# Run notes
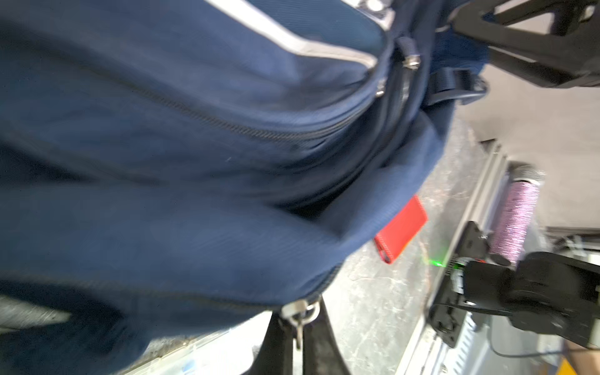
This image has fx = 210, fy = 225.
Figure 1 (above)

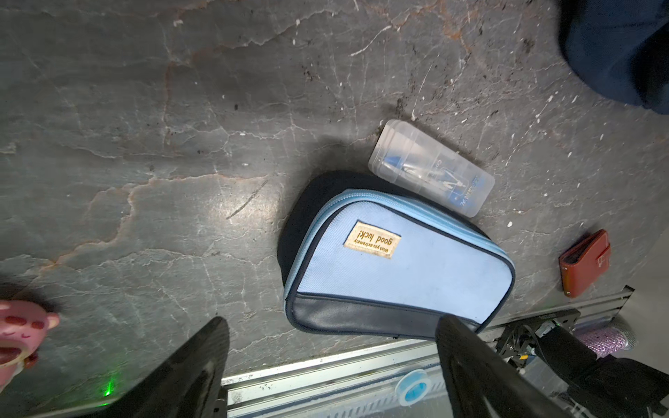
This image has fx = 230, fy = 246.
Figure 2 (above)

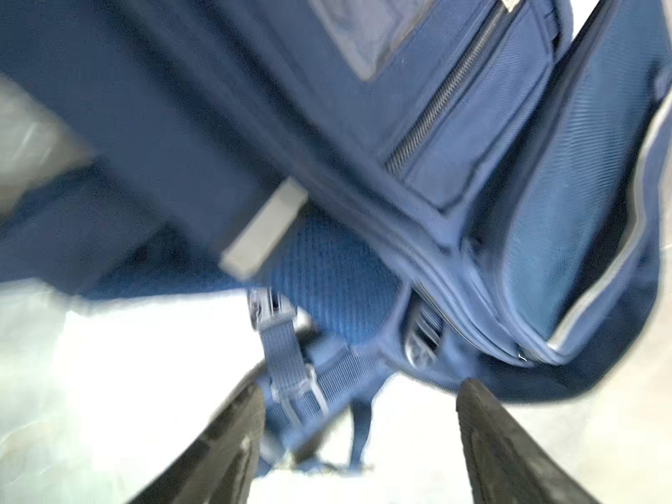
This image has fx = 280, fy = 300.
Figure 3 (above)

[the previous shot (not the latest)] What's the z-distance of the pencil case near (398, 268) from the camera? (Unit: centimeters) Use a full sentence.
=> In camera coordinates, the pencil case near (398, 268) has a depth of 18.5 cm.
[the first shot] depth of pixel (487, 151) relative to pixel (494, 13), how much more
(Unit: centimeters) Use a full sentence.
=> Pixel (487, 151) is more remote from the camera than pixel (494, 13) by 34.4 cm.
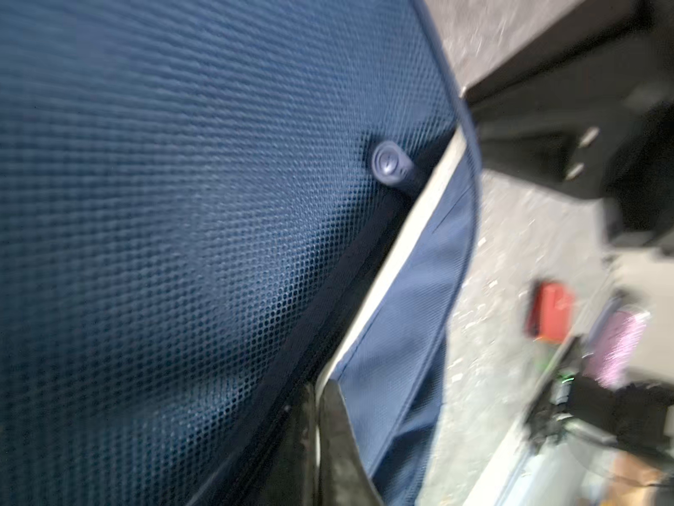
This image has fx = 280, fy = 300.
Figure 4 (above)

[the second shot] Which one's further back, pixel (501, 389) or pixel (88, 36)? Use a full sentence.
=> Given pixel (501, 389) and pixel (88, 36), the farther one from the lens is pixel (88, 36).
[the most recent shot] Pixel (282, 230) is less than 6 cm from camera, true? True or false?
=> false
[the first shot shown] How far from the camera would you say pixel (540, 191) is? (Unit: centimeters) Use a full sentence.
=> Pixel (540, 191) appears at a camera distance of 49.2 cm.
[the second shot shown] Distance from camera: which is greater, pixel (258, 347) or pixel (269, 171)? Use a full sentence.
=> Out of pixel (258, 347) and pixel (269, 171), the one further from the camera is pixel (258, 347).
